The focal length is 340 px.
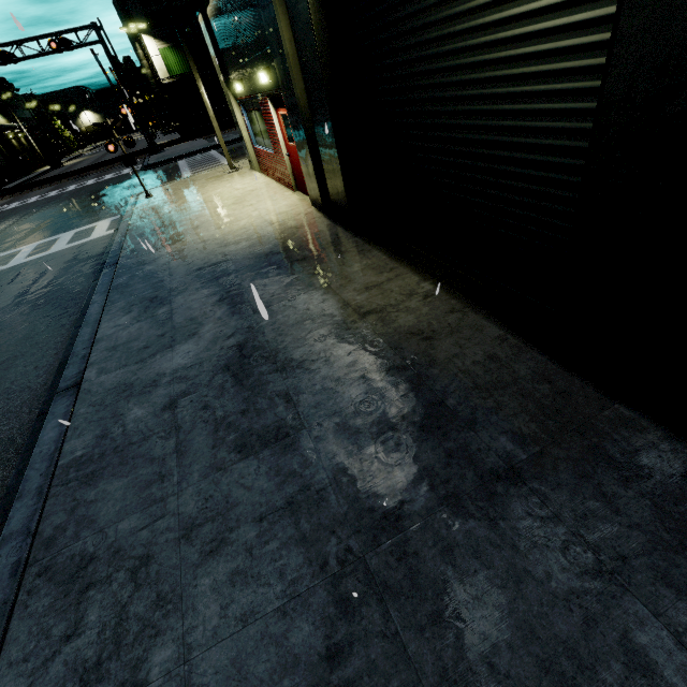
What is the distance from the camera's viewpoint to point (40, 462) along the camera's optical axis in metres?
3.69

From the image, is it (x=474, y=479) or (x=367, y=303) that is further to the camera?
(x=367, y=303)

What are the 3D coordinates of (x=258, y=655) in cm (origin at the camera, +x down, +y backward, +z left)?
(187, -206, 51)

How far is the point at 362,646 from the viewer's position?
199 cm

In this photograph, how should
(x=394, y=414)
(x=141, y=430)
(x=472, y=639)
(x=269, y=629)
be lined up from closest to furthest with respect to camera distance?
1. (x=472, y=639)
2. (x=269, y=629)
3. (x=394, y=414)
4. (x=141, y=430)

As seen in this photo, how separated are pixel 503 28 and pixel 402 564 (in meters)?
4.44

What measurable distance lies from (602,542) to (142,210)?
1542 cm

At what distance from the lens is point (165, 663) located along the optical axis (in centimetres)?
212

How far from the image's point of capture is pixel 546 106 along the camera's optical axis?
2.99m

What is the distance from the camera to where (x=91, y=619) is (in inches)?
94.7

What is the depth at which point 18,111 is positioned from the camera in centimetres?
5997

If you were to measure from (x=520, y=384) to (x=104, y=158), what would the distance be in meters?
60.6

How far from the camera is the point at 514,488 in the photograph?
2.48 metres

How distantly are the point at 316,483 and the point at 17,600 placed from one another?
7.89 feet

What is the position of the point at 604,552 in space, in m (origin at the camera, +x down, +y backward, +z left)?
(1.27, -2.09, -1.59)

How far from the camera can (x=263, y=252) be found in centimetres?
704

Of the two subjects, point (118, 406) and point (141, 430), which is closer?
point (141, 430)

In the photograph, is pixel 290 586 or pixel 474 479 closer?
pixel 290 586

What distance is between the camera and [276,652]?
6.73 feet

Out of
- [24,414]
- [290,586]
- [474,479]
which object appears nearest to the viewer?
[290,586]

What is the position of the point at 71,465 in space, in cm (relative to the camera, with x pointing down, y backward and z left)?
(127, -359, 284)

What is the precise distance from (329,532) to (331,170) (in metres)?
6.86

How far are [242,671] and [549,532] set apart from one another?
2.06 meters
